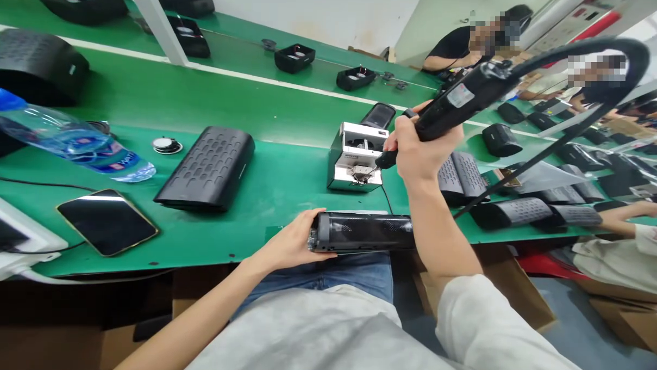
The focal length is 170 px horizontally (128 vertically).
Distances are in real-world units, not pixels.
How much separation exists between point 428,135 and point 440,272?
32.0 centimetres

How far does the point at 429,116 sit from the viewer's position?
0.168 metres

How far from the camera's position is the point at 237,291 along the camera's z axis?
11.34 inches

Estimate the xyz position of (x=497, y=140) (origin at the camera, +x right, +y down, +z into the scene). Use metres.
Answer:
(0.825, -0.289, 0.743)

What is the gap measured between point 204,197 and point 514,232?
36.35 inches

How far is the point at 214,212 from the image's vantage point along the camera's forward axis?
0.382 metres

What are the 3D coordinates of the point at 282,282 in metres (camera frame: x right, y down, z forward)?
(-0.116, 0.329, 0.461)

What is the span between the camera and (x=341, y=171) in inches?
16.27

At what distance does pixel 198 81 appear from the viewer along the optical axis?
0.599 m

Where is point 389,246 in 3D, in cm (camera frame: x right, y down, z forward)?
(12.3, 16.4, 33.7)

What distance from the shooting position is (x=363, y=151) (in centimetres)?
36.3

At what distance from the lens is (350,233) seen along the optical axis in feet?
1.060

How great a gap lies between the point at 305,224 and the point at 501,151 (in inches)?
39.78

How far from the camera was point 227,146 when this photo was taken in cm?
36.6

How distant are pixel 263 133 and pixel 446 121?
53.4 centimetres

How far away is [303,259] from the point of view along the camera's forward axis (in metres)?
0.323
